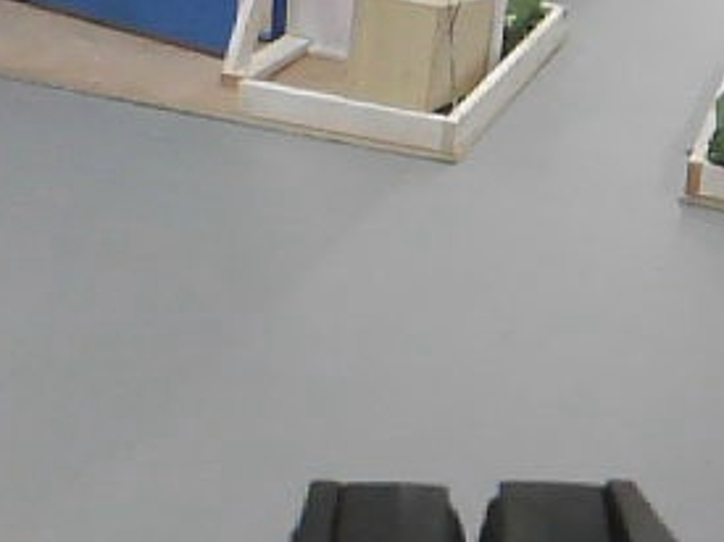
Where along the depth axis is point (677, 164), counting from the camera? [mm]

2961

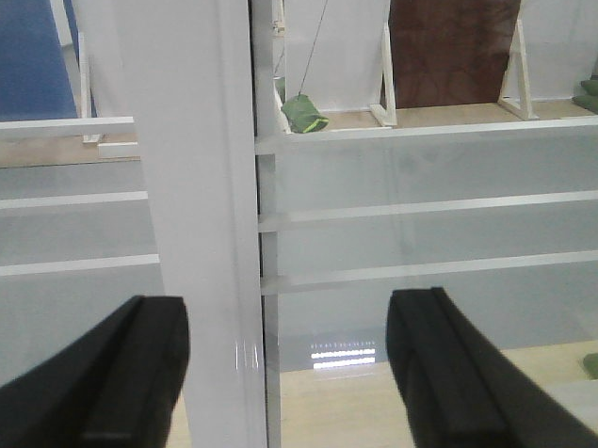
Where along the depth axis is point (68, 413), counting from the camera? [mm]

74

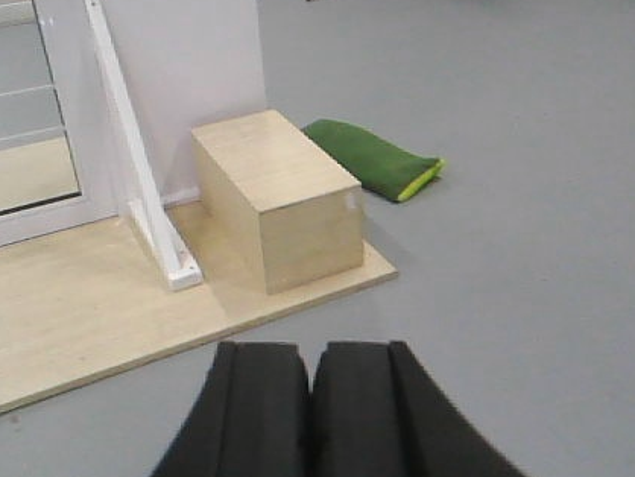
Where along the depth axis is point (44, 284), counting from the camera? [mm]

1674

